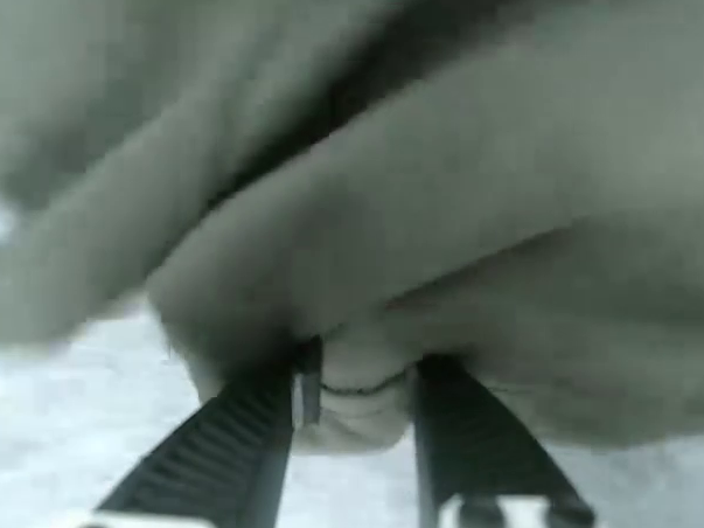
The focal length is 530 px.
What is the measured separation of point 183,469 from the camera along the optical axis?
88 mm

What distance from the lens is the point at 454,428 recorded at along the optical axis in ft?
0.32

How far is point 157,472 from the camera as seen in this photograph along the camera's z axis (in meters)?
0.09

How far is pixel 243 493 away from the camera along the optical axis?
0.270 ft

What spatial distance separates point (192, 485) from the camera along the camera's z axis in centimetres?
8.4

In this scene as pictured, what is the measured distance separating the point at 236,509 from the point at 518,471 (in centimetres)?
4.5

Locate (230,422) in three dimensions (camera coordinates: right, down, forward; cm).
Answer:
(-2.3, 3.0, 10.1)

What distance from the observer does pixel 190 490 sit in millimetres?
83

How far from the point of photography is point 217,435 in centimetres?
9.6

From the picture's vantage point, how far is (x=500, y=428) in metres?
0.10

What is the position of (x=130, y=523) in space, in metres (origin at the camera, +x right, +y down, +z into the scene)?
(-0.030, 0.035, 0.072)

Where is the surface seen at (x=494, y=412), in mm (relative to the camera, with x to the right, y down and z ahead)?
(28, 29, 105)

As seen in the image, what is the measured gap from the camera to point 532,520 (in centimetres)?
7.5
